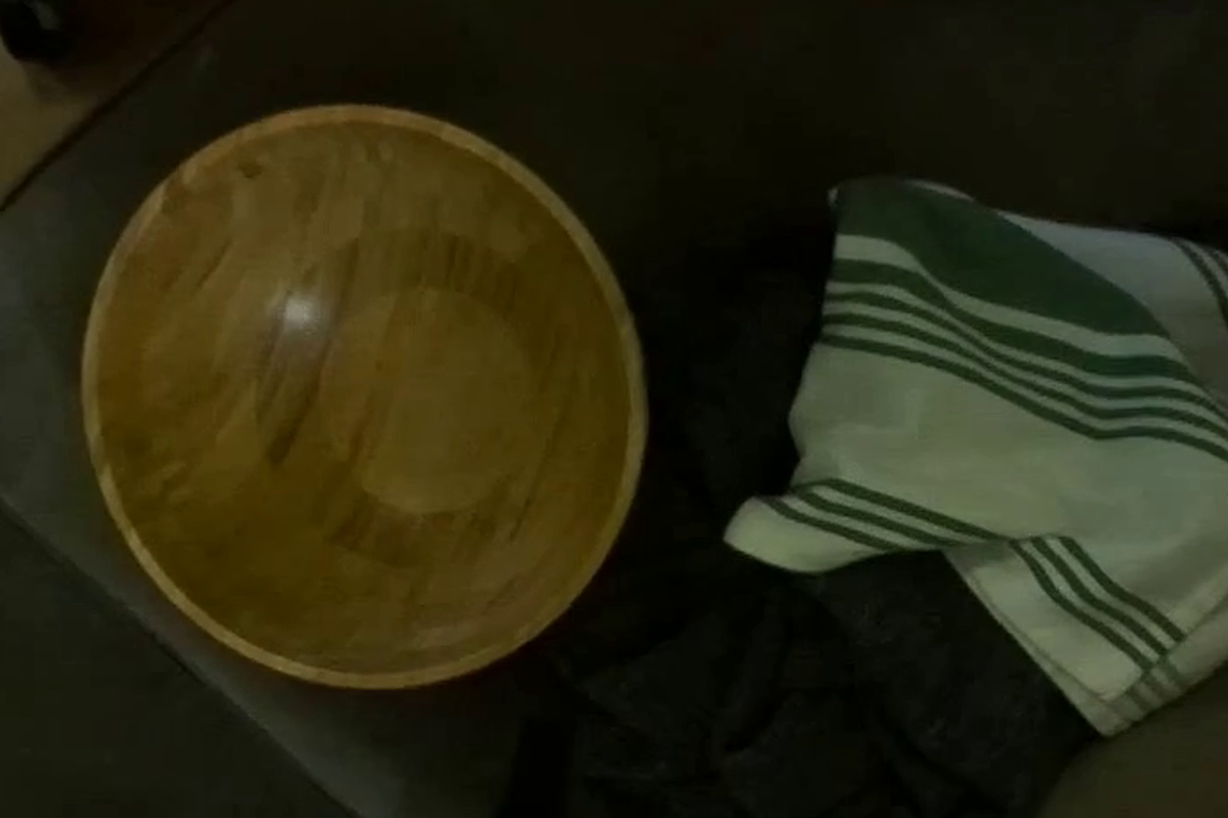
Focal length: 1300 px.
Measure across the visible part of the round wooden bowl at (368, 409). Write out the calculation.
Real span ≈ 28.3 cm
Edge pixels: (364, 107), (364, 687)
Span in pixels = 687 - 107 = 580 px
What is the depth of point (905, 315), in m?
0.687
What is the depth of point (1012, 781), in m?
0.714
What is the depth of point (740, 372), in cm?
69.1
